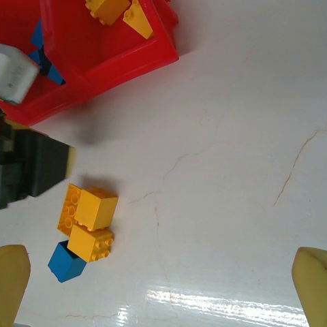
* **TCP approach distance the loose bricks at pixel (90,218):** 0.174 m
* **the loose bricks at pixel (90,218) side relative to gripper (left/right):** left
